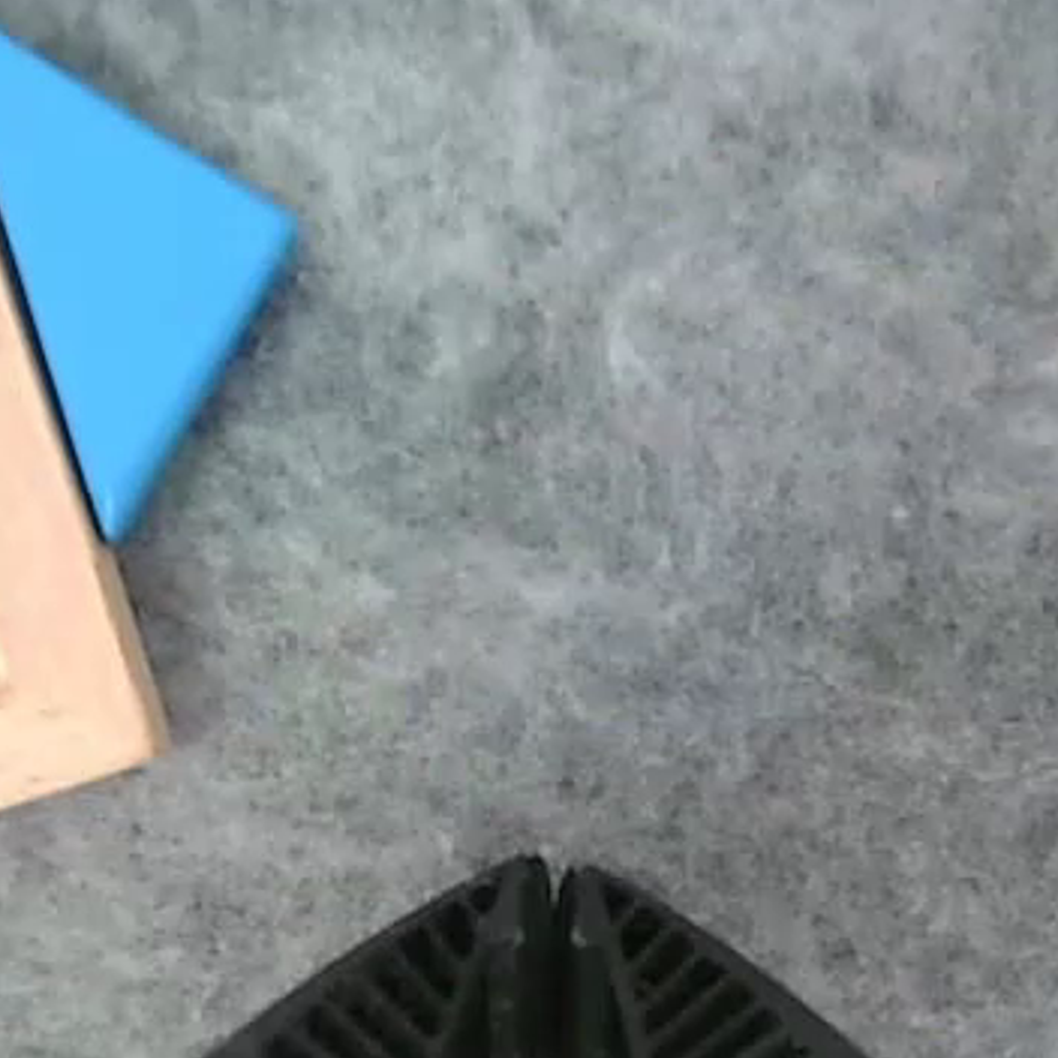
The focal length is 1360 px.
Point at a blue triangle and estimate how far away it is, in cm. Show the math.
Position in the image: (97, 250)
Opposite edges: (18, 272), (262, 195)
Apparent size = sqrt((262 - 18)^2 + (272 - 195)^2) = 256 px
Physical size ≈ 2.3 cm
Distance from the camera = focal length * physical size / apparent size = 1360 * 2.3 / 256 = 12.2 cm
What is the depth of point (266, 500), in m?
0.133
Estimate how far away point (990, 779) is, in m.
0.145
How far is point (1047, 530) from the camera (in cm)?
14.7
